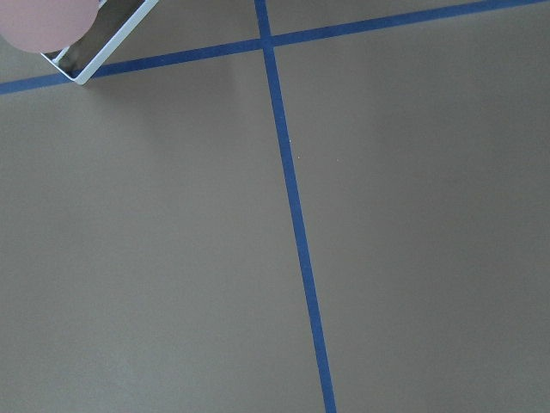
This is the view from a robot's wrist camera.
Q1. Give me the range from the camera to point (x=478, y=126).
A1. roughly 0.370 meters

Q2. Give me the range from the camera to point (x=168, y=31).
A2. roughly 0.359 meters

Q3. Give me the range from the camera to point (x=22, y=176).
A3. roughly 0.360 meters

